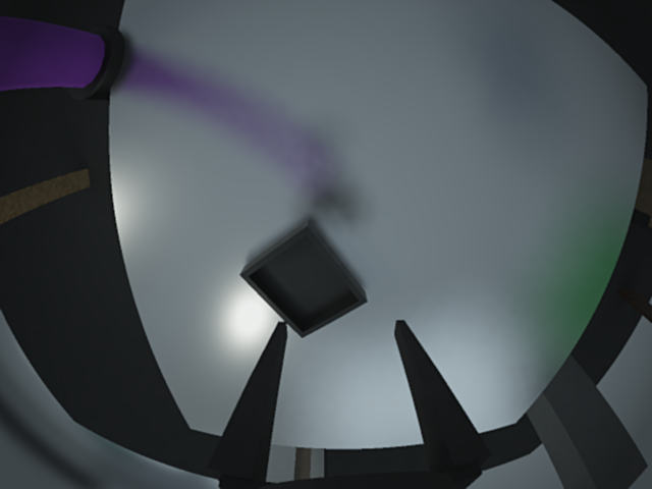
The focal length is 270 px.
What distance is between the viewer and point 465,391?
0.37 m

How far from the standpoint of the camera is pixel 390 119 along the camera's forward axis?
8.49 inches

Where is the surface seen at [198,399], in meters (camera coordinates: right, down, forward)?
(-0.222, 0.269, 0.375)

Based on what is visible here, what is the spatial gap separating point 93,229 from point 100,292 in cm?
49.6

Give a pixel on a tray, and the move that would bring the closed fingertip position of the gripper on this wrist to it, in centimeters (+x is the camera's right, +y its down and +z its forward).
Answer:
(304, 281), offset (-3.3, -1.7, 10.5)

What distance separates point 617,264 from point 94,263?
13.559 ft

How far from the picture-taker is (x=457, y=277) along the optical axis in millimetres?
278

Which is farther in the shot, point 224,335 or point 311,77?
point 224,335

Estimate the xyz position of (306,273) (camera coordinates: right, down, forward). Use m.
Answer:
(-0.020, 0.029, 0.271)

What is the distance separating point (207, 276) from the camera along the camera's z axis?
0.907ft

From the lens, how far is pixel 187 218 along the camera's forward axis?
25.0 centimetres

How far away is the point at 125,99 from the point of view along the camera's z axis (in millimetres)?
197

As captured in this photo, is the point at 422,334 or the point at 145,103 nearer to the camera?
the point at 145,103

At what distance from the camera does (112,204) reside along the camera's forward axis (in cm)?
117.1

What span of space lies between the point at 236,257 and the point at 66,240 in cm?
198.7

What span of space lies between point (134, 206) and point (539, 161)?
1.489 feet

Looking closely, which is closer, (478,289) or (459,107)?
(459,107)

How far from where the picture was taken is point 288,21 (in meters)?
0.18
